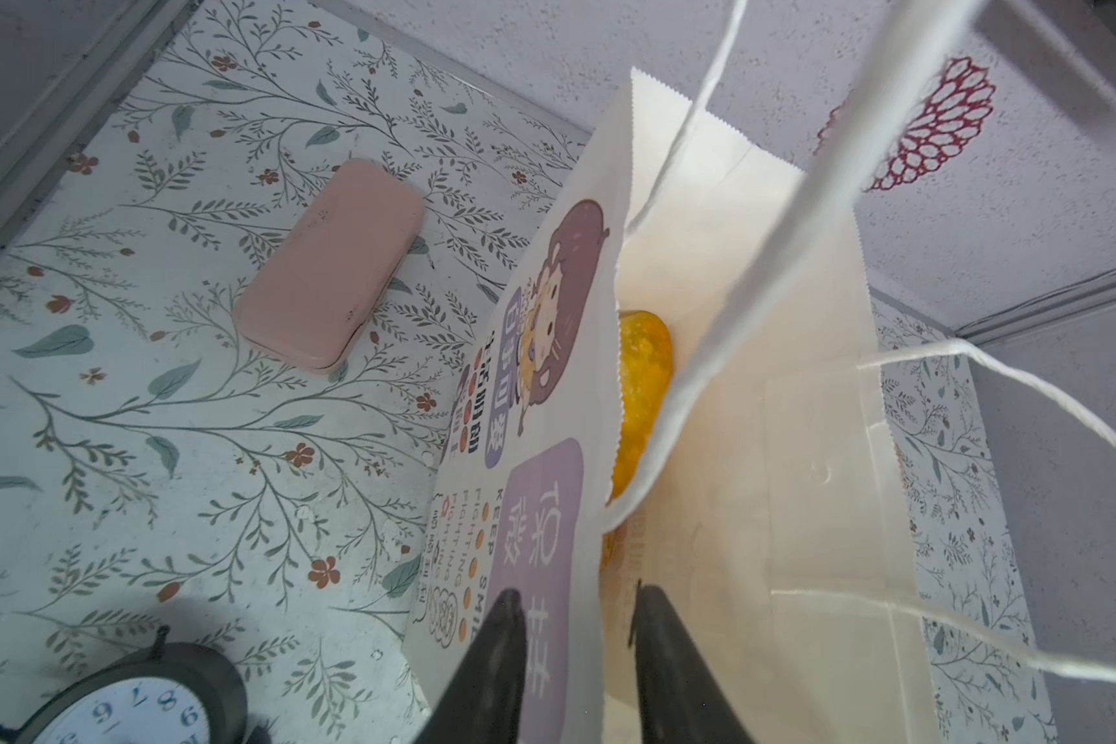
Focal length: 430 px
Prompt: What's the span of the pink case along its longest direction? Use a full sentence.
Response: The physical length of the pink case comes to roughly 16.2 cm.

